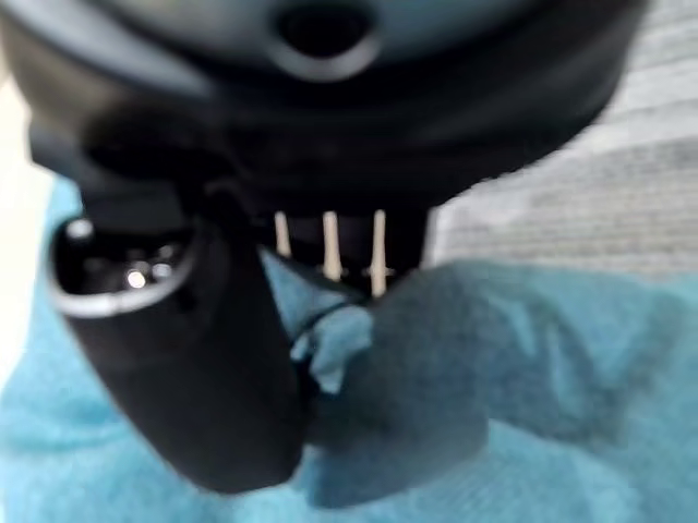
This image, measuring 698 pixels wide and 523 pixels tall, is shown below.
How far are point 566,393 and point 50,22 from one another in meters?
0.14

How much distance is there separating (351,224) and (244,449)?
67 mm

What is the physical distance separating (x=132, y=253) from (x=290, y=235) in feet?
0.16

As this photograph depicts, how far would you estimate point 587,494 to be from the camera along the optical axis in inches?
3.79

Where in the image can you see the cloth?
(513, 380)

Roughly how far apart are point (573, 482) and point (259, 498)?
97 mm

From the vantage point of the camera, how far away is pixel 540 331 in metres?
0.10

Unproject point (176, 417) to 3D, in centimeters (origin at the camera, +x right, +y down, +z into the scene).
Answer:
(-3.6, 3.1, 7.0)

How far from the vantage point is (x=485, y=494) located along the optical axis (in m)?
0.10

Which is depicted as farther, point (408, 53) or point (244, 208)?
point (244, 208)

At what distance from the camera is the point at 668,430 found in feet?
0.30

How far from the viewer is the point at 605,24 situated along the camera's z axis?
0.143 feet

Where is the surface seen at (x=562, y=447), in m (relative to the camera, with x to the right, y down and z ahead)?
(0.068, 0.055, 0.104)

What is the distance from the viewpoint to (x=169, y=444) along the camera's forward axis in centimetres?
7.4

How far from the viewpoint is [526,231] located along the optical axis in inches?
15.90

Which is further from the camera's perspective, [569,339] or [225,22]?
[569,339]

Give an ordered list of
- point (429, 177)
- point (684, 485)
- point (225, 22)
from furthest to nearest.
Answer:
point (684, 485), point (429, 177), point (225, 22)

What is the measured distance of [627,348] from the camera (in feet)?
0.33
